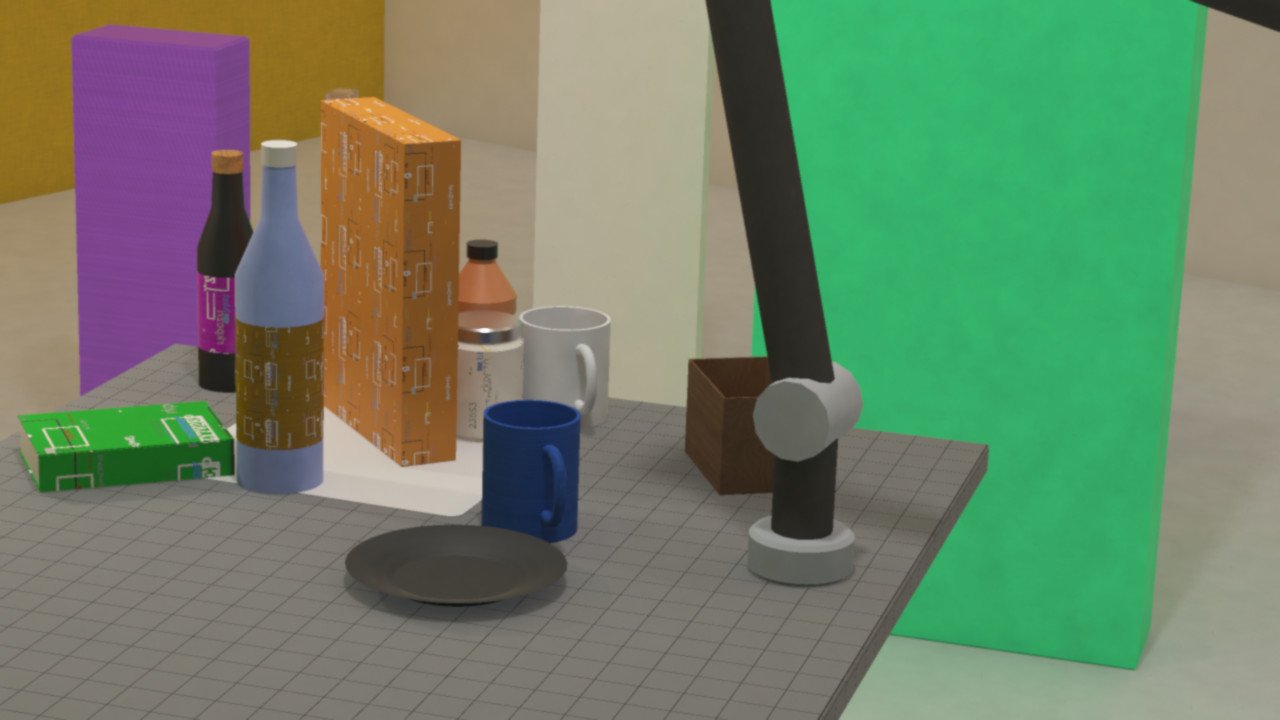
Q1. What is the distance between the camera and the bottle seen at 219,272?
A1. 8.5 ft

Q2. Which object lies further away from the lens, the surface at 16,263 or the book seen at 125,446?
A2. the surface at 16,263

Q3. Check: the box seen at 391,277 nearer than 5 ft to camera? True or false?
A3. false

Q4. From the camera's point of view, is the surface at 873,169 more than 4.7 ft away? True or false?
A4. true

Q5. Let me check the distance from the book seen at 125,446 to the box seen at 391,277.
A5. 0.9 ft

